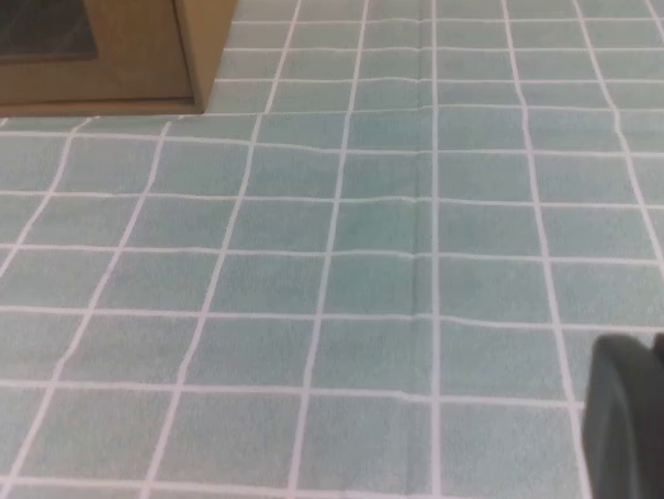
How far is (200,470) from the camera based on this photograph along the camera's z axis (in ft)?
0.841

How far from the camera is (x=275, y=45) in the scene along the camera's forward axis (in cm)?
48.6

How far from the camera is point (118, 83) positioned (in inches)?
16.62

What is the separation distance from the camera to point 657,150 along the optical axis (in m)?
0.373

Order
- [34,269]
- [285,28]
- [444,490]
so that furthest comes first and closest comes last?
[285,28] → [34,269] → [444,490]

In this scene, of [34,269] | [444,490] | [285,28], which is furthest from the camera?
[285,28]

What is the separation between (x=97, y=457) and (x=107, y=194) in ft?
0.503

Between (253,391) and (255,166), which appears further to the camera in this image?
(255,166)

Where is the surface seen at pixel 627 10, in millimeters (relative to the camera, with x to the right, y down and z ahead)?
(188, -152, 488)

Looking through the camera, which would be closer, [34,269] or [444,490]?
[444,490]

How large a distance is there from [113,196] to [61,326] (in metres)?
0.086

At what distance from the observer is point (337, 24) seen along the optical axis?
0.501 m

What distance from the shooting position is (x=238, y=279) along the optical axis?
0.325 meters

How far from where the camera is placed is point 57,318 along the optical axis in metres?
0.315

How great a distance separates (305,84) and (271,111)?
3.3 cm

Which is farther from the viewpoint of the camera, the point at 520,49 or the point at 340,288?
the point at 520,49

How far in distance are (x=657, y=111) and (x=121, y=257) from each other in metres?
0.278

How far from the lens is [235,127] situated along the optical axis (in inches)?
16.35

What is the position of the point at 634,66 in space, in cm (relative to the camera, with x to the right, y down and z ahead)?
(17.1, -10.4, 43.4)

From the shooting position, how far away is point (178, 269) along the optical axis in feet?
1.091

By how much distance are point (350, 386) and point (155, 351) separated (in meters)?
0.077

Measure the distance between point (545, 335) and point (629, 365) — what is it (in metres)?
0.194

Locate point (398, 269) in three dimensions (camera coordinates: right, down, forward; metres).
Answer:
(0.028, 0.008, 0.322)
